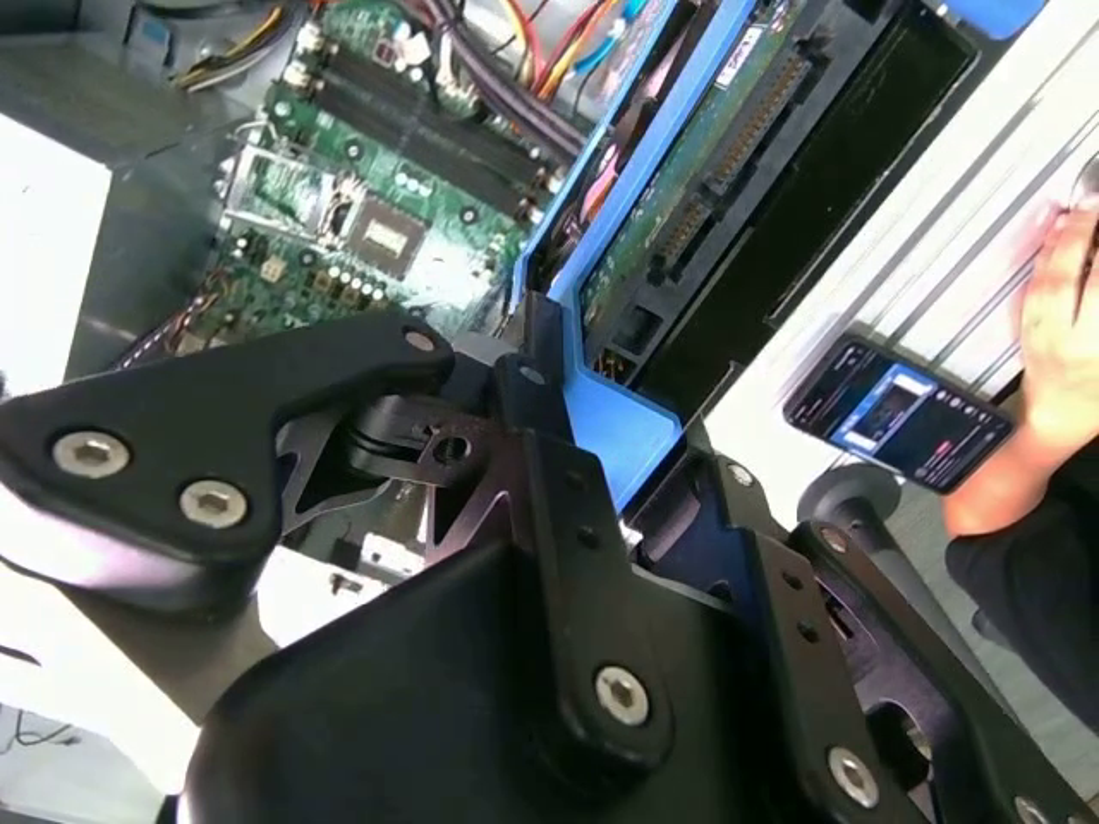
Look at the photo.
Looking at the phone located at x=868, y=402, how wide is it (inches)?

3.0 in.

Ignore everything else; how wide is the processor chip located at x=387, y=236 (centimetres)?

3.8 cm.

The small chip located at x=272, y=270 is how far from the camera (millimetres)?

416 mm.

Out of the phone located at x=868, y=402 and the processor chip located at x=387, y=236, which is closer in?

The processor chip.

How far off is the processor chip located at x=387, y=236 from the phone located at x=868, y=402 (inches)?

13.7 in.

